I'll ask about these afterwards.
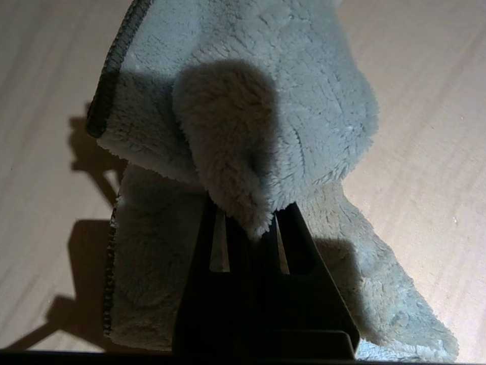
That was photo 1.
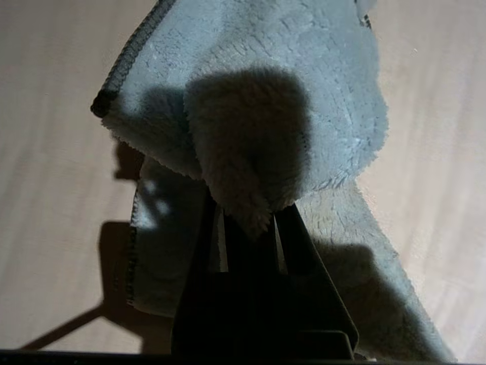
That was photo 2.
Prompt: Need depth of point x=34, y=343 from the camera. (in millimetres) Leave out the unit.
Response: 166

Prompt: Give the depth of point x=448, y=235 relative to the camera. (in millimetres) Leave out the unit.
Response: 175

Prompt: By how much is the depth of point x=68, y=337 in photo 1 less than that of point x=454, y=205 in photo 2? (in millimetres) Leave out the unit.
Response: 27

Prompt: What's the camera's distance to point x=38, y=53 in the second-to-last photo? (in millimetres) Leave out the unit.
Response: 146

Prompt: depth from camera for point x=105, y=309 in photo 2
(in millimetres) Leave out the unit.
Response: 167

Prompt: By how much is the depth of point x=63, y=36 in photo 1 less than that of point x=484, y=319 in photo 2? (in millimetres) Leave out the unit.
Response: 33

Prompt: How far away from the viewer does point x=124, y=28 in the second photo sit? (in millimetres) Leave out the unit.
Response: 157

